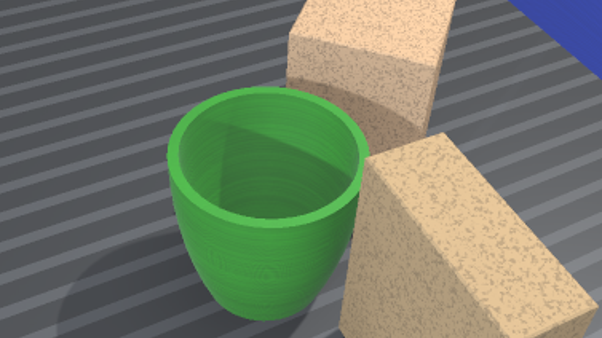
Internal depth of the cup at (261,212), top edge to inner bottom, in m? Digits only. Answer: 0.072
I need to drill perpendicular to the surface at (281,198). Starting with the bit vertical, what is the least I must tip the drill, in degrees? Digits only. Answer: 76
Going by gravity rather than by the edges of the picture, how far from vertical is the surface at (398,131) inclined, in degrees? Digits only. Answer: 0
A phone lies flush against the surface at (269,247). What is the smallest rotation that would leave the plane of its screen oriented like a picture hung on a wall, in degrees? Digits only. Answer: 2
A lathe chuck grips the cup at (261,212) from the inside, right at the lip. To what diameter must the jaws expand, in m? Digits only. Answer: 0.070
